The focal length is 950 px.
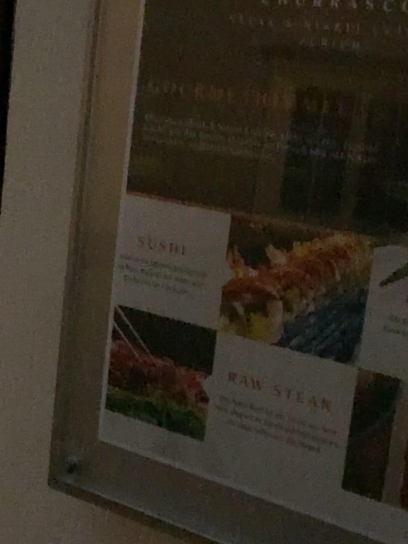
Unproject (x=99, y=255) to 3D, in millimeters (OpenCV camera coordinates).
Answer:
(-77, -12, 701)

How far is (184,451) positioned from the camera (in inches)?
26.9

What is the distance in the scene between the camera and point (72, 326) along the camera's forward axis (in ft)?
2.43

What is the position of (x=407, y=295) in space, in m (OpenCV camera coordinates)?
(0.12, 0.01, 0.58)

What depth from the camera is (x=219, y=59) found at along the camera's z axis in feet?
2.07

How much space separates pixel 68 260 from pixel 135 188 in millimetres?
105

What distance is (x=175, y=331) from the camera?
67cm

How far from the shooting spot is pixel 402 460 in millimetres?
592

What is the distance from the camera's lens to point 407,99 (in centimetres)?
57

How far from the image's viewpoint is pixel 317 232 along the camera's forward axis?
604mm

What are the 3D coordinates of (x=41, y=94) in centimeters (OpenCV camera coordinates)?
(-13, -14, 76)

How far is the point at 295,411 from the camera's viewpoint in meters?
0.63

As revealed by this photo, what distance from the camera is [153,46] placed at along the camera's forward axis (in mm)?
658
